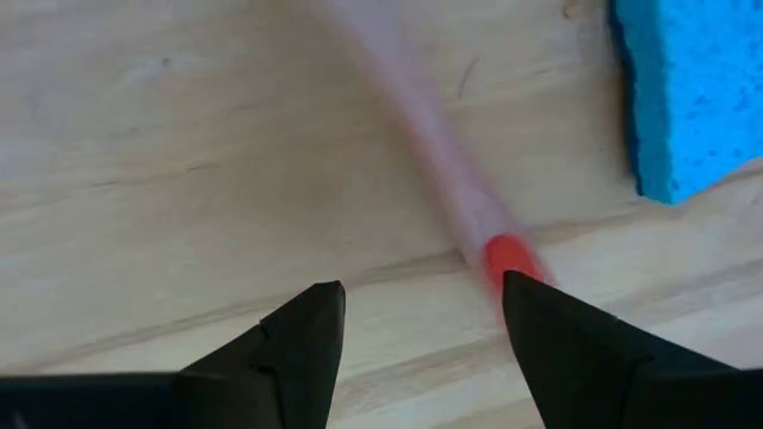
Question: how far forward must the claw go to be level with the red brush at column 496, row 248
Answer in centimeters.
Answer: Something like 2.5 centimeters.

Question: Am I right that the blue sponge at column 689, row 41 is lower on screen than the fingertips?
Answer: No.

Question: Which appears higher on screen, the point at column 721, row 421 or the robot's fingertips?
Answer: In the image, the robot's fingertips appear higher than the point at column 721, row 421.

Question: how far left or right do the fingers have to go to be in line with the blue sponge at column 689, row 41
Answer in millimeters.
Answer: 67 millimeters to the right, more or less.

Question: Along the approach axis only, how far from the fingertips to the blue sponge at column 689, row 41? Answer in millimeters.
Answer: Something like 10 millimeters.

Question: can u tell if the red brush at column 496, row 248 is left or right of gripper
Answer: Should be right.

